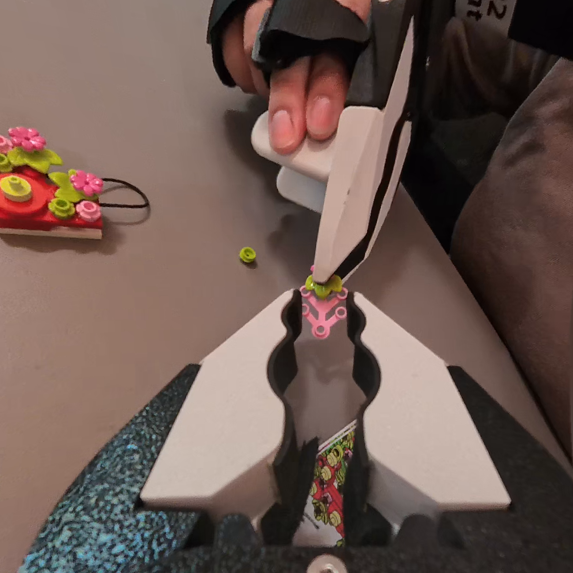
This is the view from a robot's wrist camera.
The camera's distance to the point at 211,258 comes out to 175 mm.
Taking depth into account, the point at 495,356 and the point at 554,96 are 190 mm apart.
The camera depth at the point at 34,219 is 139 mm.
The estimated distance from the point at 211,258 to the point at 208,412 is 105 mm.
